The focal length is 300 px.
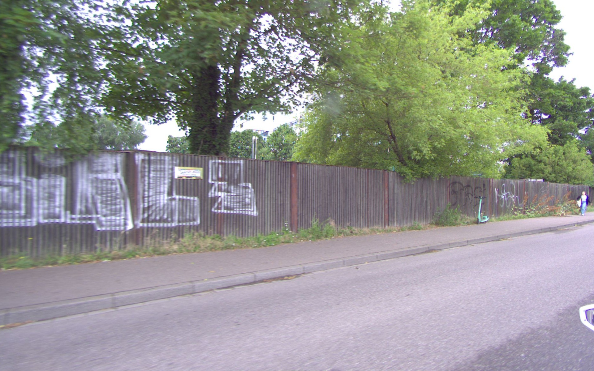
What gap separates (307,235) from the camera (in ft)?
26.9

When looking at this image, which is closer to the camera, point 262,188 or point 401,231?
point 262,188

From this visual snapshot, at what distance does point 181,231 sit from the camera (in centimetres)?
677

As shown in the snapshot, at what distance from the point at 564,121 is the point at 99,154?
41.6 metres

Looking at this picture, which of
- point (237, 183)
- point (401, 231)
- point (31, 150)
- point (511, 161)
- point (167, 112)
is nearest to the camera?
point (31, 150)

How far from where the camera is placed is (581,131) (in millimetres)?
34178

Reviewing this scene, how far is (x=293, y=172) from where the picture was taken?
8505 millimetres

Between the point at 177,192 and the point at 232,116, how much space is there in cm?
254

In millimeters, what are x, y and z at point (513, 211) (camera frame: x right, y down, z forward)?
(12013, 1309, 17102)

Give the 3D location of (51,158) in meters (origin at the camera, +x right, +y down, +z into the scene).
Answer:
(-4.52, -0.52, 5.57)

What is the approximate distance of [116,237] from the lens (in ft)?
20.0

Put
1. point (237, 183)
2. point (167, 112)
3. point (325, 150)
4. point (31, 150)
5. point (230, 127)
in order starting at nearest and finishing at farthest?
point (31, 150) < point (237, 183) < point (230, 127) < point (167, 112) < point (325, 150)

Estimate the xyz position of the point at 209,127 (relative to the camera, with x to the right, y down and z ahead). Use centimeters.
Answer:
(-239, -153, 807)

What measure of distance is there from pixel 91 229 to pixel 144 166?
1.52 m

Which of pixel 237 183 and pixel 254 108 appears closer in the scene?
pixel 254 108

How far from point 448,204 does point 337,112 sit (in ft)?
29.8

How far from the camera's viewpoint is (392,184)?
11.1 meters

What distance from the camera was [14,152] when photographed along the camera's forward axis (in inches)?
207

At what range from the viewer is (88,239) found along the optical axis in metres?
5.88

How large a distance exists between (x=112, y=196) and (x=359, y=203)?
706 cm

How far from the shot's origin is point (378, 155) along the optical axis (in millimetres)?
11132

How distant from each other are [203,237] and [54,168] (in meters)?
3.05
